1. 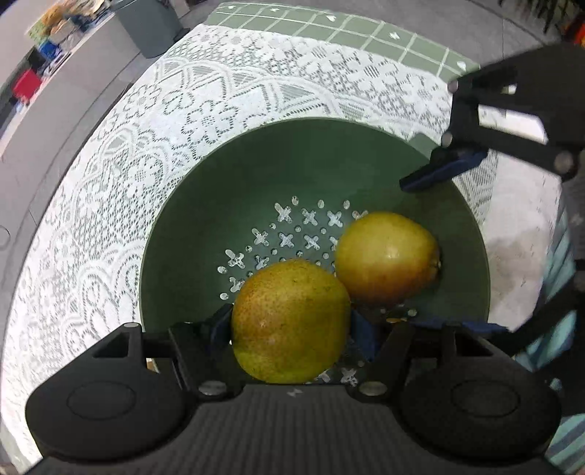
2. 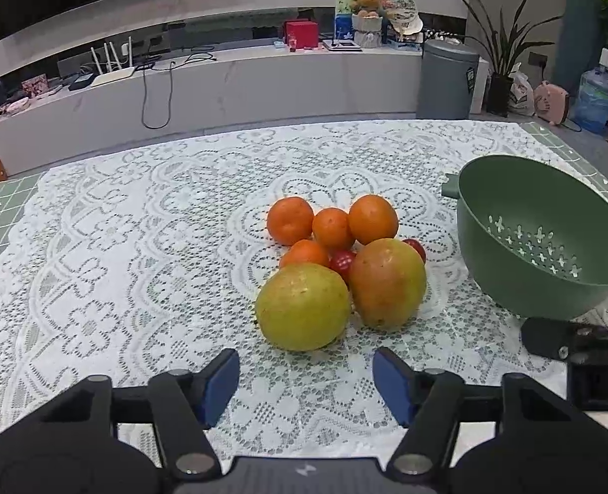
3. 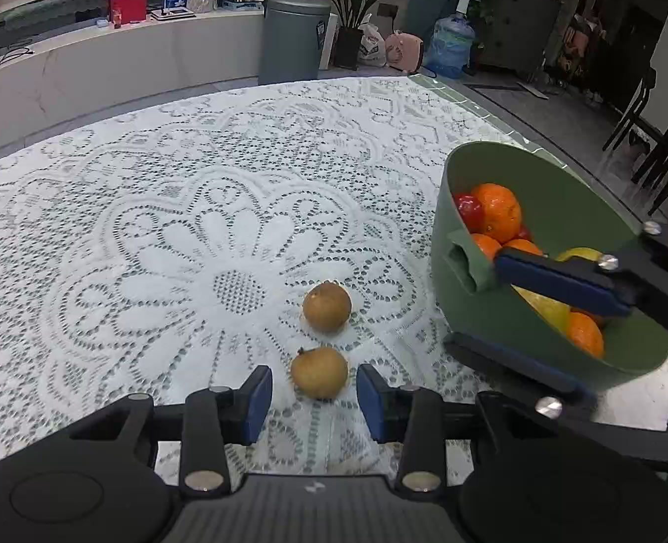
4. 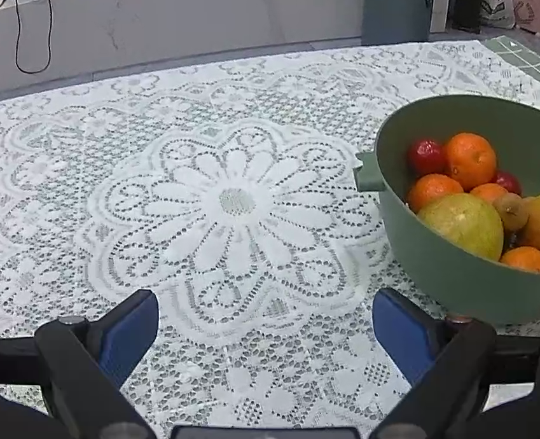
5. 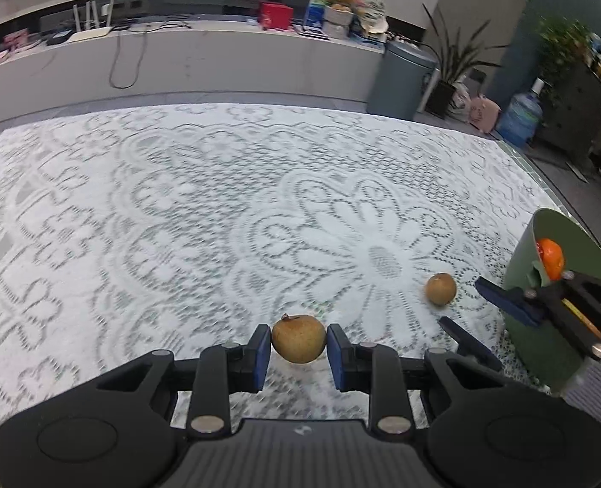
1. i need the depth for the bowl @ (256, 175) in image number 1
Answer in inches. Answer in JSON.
{"answer_in": 7.2}
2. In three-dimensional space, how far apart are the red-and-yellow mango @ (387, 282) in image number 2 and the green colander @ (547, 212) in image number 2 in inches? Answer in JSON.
{"answer_in": 9.6}
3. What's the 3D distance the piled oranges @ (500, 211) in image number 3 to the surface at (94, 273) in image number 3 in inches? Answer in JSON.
{"answer_in": 10.8}
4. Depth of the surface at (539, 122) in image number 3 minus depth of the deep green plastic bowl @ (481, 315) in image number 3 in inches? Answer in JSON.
{"answer_in": 72.5}
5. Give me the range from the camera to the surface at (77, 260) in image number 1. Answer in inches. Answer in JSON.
{"answer_in": 9.8}
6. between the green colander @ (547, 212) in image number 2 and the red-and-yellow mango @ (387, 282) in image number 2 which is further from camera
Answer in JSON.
{"answer": "green colander"}
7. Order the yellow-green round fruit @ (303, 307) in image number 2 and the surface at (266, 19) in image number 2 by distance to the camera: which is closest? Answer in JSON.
{"answer": "yellow-green round fruit @ (303, 307) in image number 2"}
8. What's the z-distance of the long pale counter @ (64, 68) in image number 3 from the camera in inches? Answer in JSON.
{"answer_in": 34.4}
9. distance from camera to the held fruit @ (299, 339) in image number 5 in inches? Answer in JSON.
{"answer_in": 5.5}
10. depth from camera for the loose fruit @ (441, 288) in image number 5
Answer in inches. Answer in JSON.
{"answer_in": 9.1}
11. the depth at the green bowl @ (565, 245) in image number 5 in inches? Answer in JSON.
{"answer_in": 10.6}
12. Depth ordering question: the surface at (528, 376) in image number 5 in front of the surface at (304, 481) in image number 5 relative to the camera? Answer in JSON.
{"answer": false}
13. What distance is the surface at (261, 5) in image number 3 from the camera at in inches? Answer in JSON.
{"answer_in": 50.1}
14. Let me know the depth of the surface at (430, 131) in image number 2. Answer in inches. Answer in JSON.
{"answer_in": 22.8}
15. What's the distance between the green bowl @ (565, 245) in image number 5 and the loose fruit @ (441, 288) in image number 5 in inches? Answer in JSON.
{"answer_in": 7.8}
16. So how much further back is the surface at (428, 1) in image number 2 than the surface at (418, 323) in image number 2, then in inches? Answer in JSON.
{"answer_in": 48.8}
